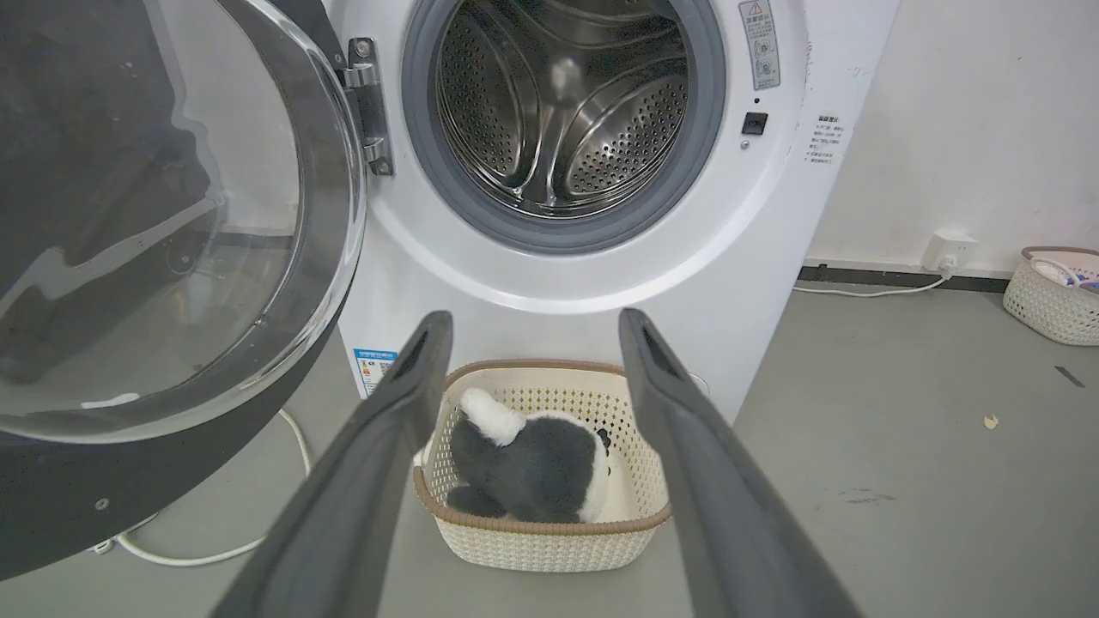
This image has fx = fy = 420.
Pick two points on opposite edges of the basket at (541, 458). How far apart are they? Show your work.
Physical span ≈ 25.7 cm
Opposite edges: (541, 360), (541, 572)
Span in the image = 572 - 360 = 212 px
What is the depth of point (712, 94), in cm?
41.9
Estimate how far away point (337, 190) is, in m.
0.329
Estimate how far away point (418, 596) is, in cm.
48.3
